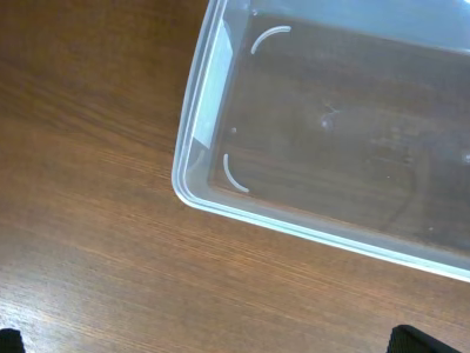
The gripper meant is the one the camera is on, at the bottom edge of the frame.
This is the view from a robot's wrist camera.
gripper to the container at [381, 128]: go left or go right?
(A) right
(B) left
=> A
